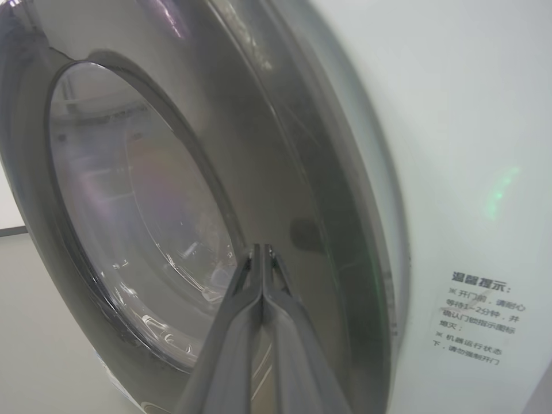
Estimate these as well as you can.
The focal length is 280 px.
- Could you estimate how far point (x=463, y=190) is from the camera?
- about 10.4 cm
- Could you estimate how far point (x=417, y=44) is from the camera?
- about 9.5 cm
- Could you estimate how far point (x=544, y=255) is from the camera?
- about 9.8 cm
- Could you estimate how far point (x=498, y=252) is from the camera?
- about 10.5 cm
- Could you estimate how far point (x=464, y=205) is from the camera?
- about 10.5 cm
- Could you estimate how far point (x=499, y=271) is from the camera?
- about 10.7 cm
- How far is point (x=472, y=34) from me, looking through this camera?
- about 8.8 cm
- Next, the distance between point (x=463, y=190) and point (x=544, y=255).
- about 3.3 cm
